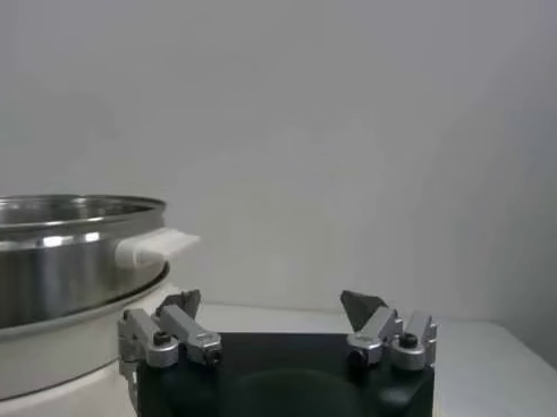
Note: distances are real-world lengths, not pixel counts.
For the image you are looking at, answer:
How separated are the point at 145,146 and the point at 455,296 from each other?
1.952ft

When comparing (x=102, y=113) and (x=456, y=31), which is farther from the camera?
(x=102, y=113)

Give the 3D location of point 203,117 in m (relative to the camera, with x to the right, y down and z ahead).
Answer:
(-0.131, -0.158, 0.647)

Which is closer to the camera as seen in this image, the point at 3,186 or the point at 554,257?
the point at 554,257

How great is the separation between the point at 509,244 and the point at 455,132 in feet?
0.668

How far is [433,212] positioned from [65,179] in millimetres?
660

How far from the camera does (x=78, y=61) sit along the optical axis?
64.6cm

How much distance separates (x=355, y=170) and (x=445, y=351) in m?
0.306

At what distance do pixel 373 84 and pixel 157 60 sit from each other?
36.8 cm

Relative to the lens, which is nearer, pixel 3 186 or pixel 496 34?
pixel 496 34

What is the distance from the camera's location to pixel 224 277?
0.679m

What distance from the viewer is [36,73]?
65.3 cm

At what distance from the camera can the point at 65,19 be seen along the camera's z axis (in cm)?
63.9

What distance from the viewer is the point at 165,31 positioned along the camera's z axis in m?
0.632

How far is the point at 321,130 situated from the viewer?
64.0 centimetres

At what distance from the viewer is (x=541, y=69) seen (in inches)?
23.20

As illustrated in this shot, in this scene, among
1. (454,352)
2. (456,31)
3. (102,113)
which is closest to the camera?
(454,352)

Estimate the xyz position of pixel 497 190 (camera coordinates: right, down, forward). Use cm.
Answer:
(35.0, -2.8, 62.4)

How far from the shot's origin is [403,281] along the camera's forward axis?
0.660m

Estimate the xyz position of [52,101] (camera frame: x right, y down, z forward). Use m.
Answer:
(-0.412, -0.195, 0.659)

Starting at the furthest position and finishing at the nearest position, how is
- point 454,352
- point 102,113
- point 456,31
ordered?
point 102,113, point 456,31, point 454,352

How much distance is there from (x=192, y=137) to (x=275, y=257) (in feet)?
0.843

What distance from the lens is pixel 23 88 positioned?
66.0 cm
